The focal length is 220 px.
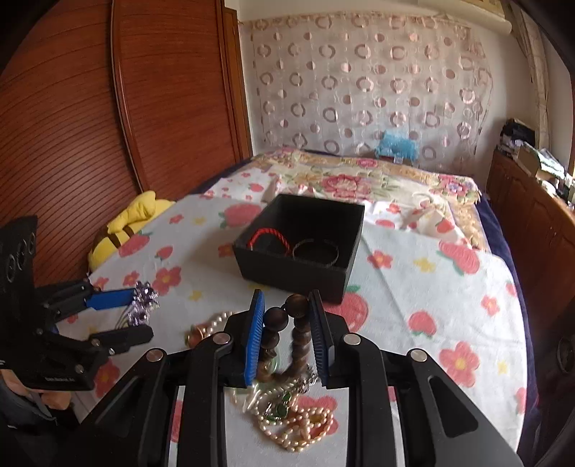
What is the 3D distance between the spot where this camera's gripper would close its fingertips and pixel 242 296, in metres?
0.136

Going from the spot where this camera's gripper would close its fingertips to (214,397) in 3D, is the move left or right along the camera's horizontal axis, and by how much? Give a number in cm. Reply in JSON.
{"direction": "left", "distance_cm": 2.2}

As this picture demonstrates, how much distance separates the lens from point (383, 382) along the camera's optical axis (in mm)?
54

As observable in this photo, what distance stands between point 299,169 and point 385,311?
3.752 ft

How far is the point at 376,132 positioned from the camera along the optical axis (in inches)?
66.79

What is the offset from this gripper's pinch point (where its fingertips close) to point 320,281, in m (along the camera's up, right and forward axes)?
(-0.002, 0.032, 0.085)

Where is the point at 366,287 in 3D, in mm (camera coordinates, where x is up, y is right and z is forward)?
(-53, 94, 244)

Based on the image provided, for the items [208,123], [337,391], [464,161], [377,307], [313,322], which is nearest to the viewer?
[313,322]

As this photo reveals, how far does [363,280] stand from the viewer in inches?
9.94

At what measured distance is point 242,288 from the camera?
0.856 feet

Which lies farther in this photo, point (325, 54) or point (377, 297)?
point (325, 54)

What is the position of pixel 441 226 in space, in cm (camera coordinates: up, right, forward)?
(5.4, 53.5, 63.1)

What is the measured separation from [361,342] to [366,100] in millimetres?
2049

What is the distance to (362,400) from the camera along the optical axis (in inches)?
1.89

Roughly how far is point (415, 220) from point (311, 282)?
69.7 cm

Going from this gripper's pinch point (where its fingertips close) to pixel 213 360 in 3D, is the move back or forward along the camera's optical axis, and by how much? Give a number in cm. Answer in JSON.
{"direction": "back", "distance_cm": 6.3}

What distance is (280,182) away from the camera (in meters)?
1.050

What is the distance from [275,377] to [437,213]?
0.796 metres

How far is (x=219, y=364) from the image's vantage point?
0.223 feet

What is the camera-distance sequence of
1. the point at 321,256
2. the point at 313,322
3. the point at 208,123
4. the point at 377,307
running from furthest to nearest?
1. the point at 208,123
2. the point at 321,256
3. the point at 377,307
4. the point at 313,322

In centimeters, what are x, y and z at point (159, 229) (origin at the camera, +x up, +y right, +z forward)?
(2.4, -25.2, 38.7)

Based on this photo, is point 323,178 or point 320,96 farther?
point 320,96

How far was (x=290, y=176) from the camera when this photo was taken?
46.12 inches

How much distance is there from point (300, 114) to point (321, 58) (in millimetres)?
617

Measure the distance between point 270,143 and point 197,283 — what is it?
221.5 cm

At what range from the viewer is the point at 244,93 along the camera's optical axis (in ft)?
6.189

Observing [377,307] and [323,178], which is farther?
[323,178]
